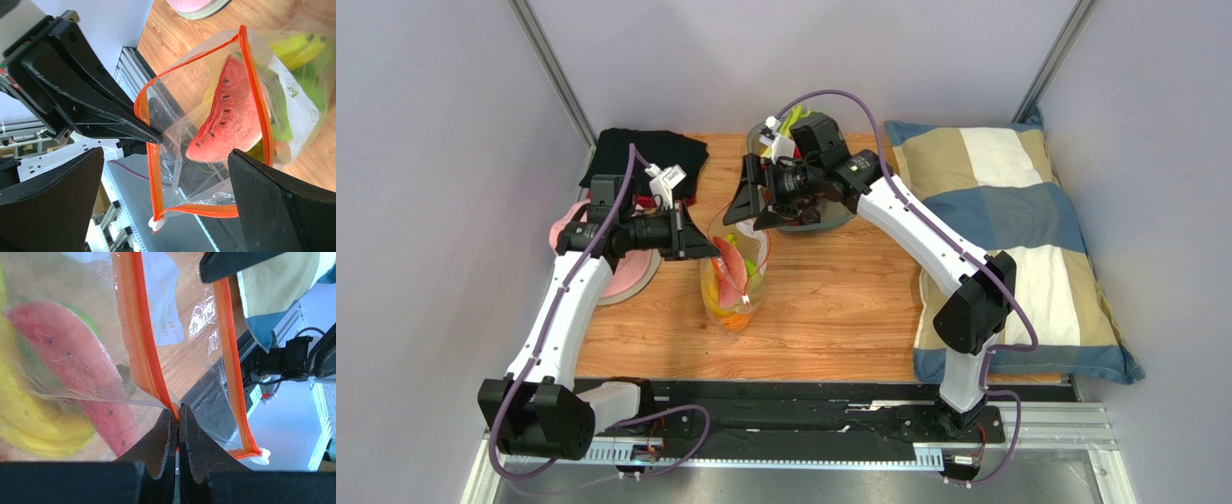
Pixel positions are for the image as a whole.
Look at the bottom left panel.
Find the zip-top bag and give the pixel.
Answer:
[48,294]

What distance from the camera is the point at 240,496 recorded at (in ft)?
0.10

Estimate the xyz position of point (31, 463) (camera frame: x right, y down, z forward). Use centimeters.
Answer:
(-1.6, 1.0, 3.4)

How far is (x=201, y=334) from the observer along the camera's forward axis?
0.53 meters

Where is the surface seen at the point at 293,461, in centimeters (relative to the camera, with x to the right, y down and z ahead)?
(37.6, 25.1, 82.8)

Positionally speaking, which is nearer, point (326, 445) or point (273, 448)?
point (273, 448)

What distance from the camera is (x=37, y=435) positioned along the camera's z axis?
224 mm

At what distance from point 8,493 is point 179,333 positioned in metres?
0.46

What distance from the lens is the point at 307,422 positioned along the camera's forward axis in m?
0.89

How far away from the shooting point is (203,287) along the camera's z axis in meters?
0.53

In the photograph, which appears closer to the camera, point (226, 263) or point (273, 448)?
point (226, 263)

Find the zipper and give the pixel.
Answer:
[134, 327]

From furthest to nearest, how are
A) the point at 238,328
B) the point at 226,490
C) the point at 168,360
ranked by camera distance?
the point at 238,328 → the point at 168,360 → the point at 226,490

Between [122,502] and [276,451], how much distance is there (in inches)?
31.43

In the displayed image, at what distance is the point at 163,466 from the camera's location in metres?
0.07

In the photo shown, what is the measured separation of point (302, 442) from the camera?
0.87 metres

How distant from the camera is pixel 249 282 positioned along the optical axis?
0.53 meters

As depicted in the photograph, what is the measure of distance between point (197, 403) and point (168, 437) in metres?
0.43
